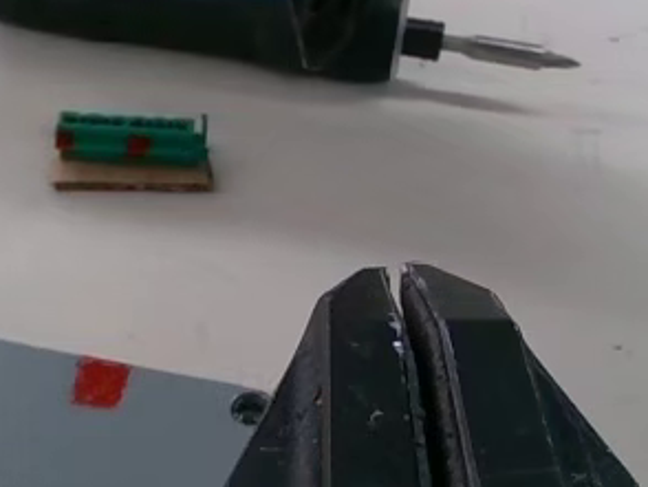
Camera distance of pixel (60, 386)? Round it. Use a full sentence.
Seen from the camera, pixel (60, 386) lies at a depth of 15cm.

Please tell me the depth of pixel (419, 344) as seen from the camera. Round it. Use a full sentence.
The z-distance from the camera to pixel (419, 344) is 8cm.

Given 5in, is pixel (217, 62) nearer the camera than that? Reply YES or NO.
NO

